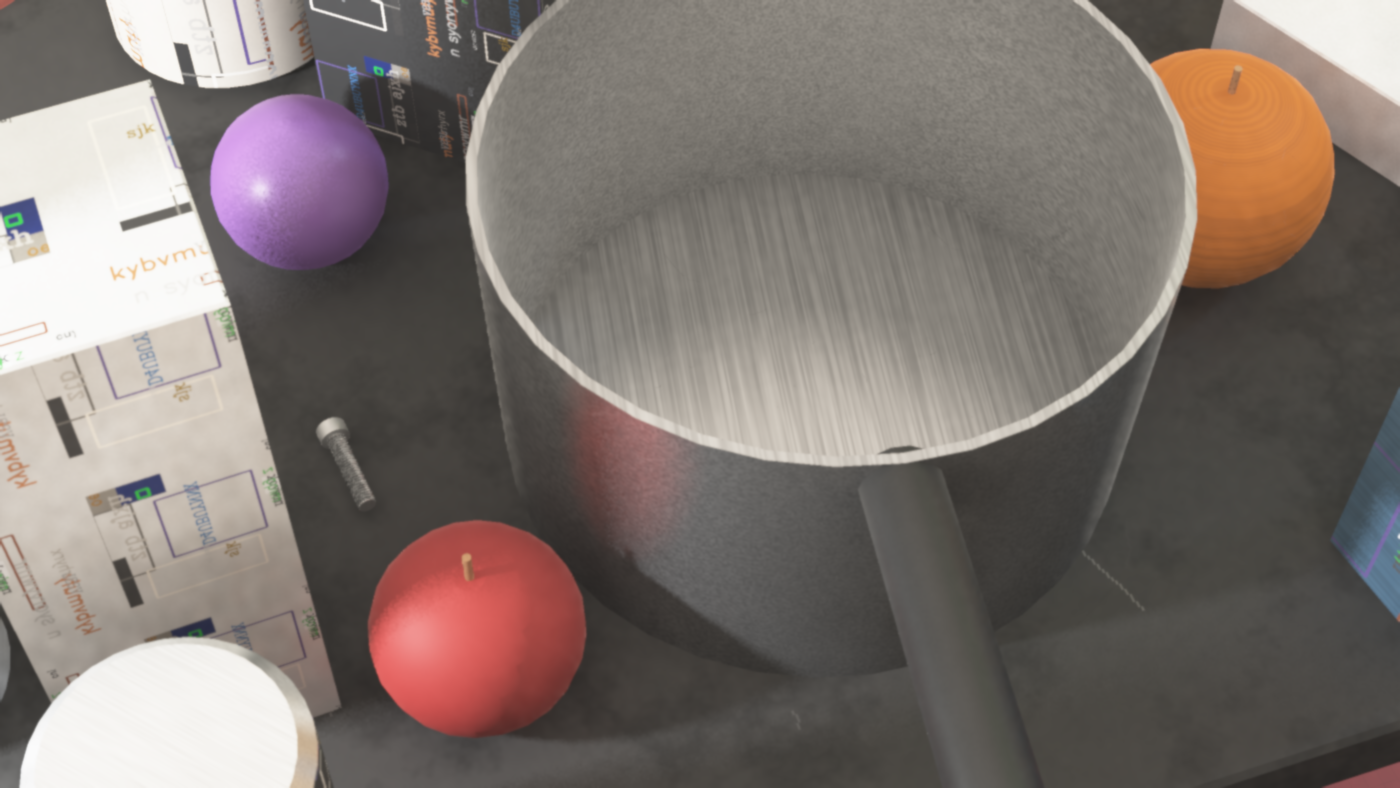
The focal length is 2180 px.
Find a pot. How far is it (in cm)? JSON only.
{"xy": [829, 318], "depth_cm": 70.7}
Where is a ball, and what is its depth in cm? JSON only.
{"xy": [299, 182], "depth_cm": 67.9}
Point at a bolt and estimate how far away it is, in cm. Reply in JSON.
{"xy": [346, 461], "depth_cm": 67.0}
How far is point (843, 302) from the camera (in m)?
0.711
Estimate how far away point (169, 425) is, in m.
0.499
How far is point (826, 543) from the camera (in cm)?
57.1
